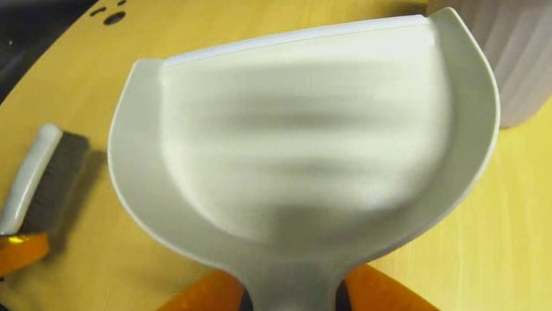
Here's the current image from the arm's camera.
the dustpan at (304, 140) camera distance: 6.9 in
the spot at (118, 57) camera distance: 19.1 in
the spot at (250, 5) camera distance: 20.0 in
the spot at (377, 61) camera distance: 6.6 in
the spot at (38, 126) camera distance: 16.9 in
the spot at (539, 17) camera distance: 6.3 in
